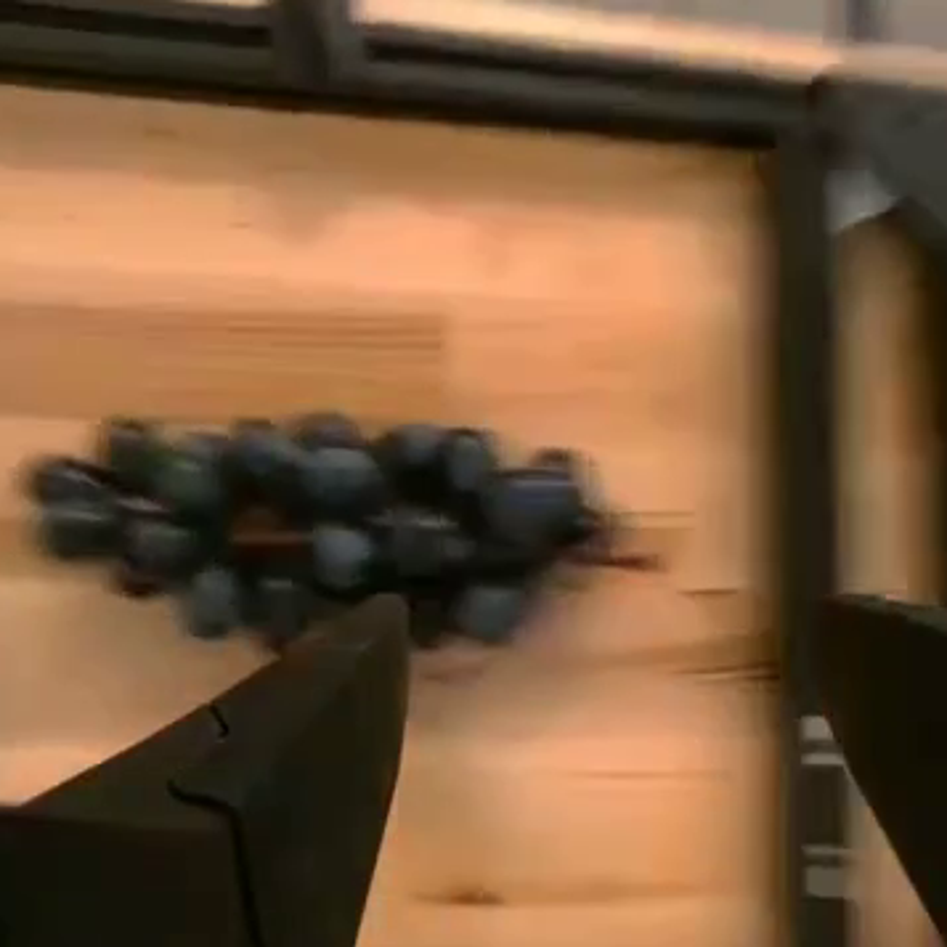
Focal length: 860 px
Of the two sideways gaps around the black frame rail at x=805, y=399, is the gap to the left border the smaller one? no
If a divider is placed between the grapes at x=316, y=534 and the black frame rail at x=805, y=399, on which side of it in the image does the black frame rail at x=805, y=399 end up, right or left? right
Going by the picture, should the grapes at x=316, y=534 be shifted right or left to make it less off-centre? right
